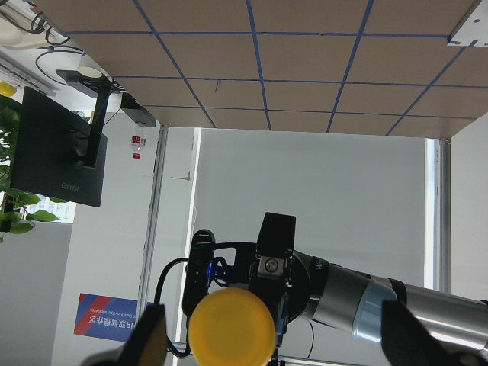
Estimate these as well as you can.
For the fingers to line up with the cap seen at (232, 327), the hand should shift 2 centimetres left.
